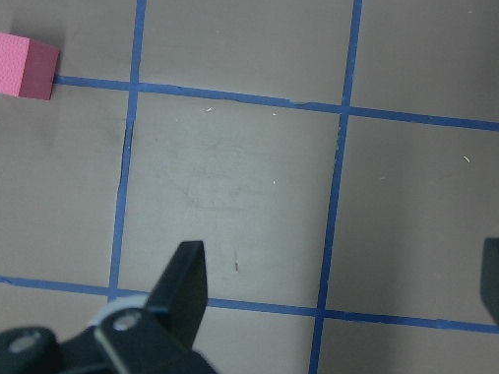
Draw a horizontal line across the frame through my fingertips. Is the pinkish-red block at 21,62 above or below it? Above
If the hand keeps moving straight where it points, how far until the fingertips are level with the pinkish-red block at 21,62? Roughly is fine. ~31cm
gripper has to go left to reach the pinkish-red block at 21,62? Yep
